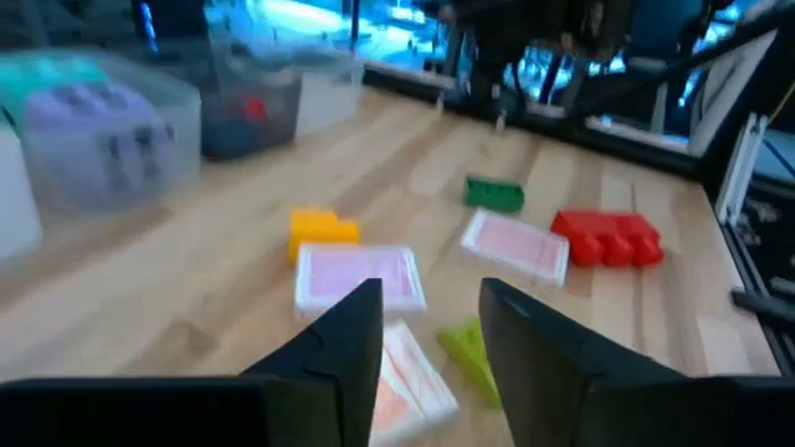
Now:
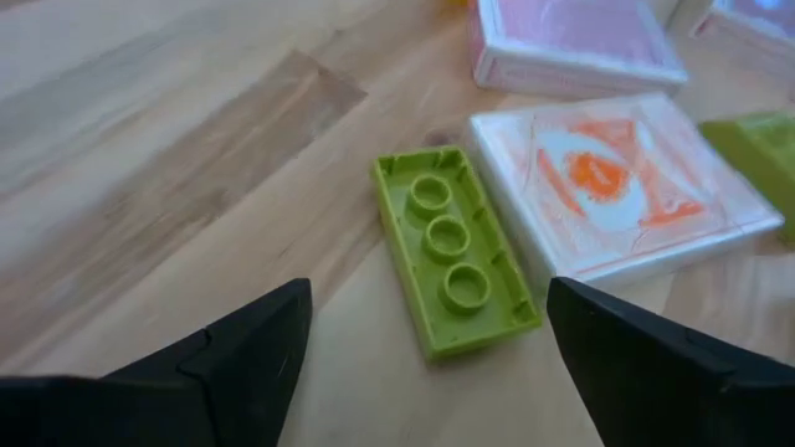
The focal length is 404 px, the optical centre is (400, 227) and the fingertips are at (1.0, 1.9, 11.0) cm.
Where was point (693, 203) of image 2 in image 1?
[403, 402]
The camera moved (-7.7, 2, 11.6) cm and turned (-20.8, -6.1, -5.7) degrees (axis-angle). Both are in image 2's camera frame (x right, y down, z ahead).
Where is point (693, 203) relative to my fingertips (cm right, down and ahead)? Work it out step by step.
Match in image 1: (403, 402)
Lens distortion: small
Corrected for the turn = (403, 402) rotated by (20.8, 6.1, 5.7) degrees = (435, 248)
Disparity in x = 435 - 693 = -258 px
Pixels from centre = 435 - 400 = 35 px
Depth = (focal length × move right - pixels from centre × move ahead) / disparity = (404 × (-7.7) - 35 × 11.6) / (-258) = (-3110.8 - 406) / (-258) = -3516.8 / (-258) = 13.6 cm
Right of the camera = (x - centre x) × depth / focal length = (693 - 400) × 13.6 / 404 = 9.9 cm
Down from the camera = (y - centre y) × depth / focal length = (203 - 227) × 13.6 / 404 = -0.8 cm
Offset = (right, down, depth) - fingertips = (9.9, -0.8, 13.6) - (1.0, 1.9, 11.0) = (8.9, -2.7, 2.6) cm
Between the fingers? no
